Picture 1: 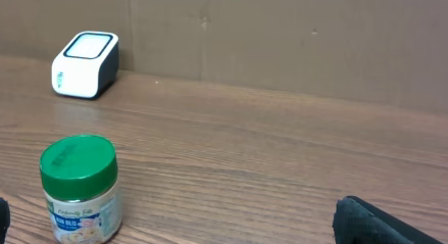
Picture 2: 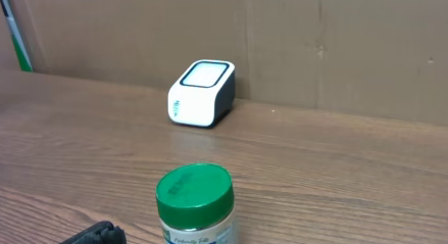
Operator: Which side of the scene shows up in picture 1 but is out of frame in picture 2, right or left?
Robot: right
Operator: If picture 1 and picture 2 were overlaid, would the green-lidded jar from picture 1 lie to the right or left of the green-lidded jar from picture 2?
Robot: left
